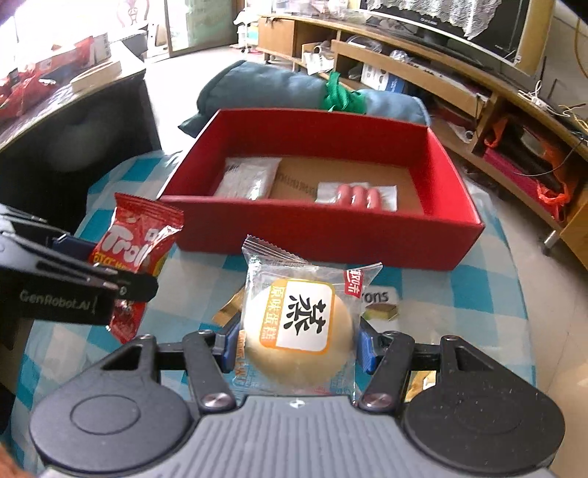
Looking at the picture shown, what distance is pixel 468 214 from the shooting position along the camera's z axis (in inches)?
8.63

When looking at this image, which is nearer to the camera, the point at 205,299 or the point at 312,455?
the point at 312,455

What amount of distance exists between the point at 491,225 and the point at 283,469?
381mm

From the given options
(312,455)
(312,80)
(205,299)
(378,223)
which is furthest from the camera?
(312,80)

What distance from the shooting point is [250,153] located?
35.6 cm

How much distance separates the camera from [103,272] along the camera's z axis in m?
0.105

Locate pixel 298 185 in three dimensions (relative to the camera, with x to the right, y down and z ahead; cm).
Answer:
(0.3, -8.4, 31.8)

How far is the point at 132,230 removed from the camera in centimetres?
17.0

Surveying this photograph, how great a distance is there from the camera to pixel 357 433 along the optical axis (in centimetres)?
4.6

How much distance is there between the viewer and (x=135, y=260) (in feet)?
0.530

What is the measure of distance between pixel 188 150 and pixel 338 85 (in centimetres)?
26.8

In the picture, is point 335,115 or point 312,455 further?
point 335,115

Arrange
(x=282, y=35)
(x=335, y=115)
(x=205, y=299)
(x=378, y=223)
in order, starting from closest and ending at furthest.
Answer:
(x=378, y=223) < (x=205, y=299) < (x=335, y=115) < (x=282, y=35)

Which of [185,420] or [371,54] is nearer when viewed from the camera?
[185,420]

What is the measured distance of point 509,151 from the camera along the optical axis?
61.7 centimetres

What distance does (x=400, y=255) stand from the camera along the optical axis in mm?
240

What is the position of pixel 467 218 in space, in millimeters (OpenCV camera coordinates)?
(160, -35, 220)

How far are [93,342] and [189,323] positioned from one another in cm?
10.4

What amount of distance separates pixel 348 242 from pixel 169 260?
0.173m

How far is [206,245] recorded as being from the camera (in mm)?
250

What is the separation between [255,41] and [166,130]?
129.9cm

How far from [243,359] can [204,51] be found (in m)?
2.780

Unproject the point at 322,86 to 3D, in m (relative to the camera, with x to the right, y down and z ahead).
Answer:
(0.041, -0.273, 0.380)
